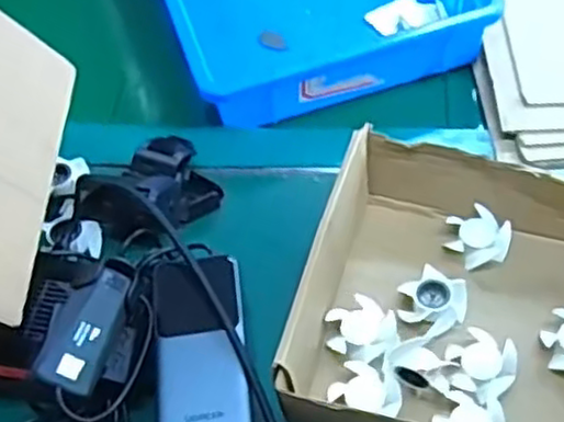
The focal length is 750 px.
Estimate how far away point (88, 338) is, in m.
0.40
